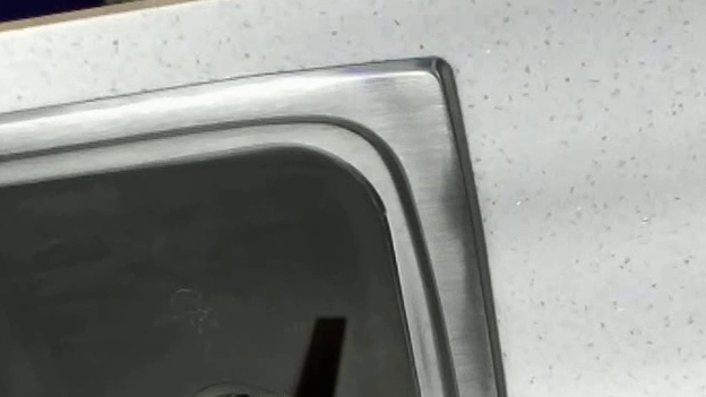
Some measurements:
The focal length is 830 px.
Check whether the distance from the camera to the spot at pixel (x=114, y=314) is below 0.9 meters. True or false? True.
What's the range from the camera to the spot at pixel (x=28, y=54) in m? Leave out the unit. 0.43
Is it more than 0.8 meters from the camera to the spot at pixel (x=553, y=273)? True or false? False.
